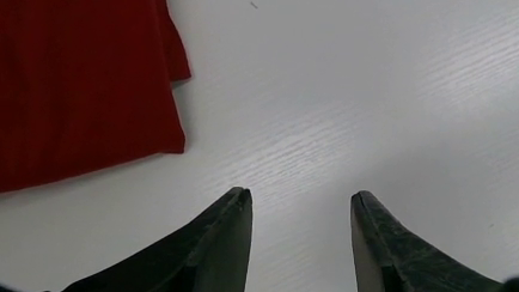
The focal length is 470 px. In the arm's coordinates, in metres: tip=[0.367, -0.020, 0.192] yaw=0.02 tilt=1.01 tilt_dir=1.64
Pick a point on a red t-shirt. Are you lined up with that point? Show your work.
Red t-shirt: at (41, 32)
Where the gripper would land, going straight down: (329, 198)
Offset right in the image ~ -0.172 m
Offset up in the image ~ 0.100 m
Image right, in the arm's axes = (cos(yaw), sin(yaw)) = (cos(0.02), sin(0.02)) = (1.000, 0.020)
Image up, in the arm's axes = (-sin(yaw), cos(yaw)) = (-0.020, 1.000)
Move = offset right * image right + offset up * image up = -0.172 * (1.000, 0.020) + 0.100 * (-0.020, 1.000) = (-0.174, 0.097) m
Goal = tip + move = (0.367, -0.020) + (-0.174, 0.097) = (0.193, 0.077) m
Length of the move = sqrt((-0.174)**2 + 0.097**2) = 0.199 m
Lined up (within 0.02 m)? 0.199 >= 0.02, so no
